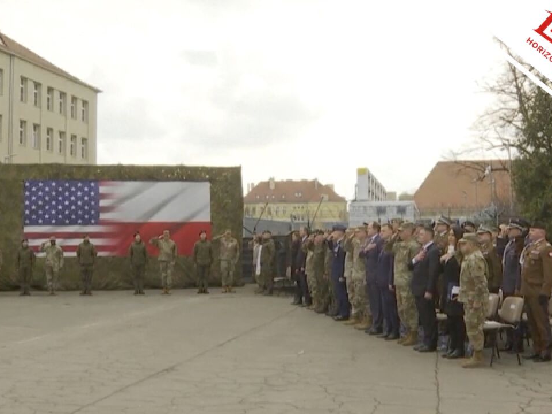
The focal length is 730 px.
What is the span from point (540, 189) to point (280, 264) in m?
7.17

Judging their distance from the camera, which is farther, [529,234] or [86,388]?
[529,234]

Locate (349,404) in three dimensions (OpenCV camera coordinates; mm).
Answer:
(689, 1844, 6875)

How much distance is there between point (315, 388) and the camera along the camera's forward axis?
759cm

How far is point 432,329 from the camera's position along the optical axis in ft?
33.7

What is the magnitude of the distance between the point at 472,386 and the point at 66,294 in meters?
15.5

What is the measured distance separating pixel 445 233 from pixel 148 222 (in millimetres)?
12972

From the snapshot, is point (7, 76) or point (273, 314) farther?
point (7, 76)

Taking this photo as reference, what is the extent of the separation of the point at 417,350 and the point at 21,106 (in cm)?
4588

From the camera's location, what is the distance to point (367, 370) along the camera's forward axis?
8763 millimetres

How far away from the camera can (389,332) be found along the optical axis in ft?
38.3

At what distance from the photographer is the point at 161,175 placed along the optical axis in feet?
75.2

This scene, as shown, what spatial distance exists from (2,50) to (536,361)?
1824 inches

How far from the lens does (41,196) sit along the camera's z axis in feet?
72.4

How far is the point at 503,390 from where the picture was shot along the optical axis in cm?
762

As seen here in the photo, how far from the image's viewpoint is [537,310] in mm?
9558

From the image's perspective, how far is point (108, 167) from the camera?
74.0 feet

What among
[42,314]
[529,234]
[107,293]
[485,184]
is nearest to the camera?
[529,234]

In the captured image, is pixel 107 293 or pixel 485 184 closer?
pixel 107 293

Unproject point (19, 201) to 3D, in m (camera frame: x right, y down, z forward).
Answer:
(-7.76, -0.16, 21.97)

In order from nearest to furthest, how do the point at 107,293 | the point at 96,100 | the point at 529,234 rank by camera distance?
the point at 529,234, the point at 107,293, the point at 96,100

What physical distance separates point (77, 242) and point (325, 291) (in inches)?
377

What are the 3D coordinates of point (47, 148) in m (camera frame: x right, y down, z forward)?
(-17.02, -4.35, 54.17)
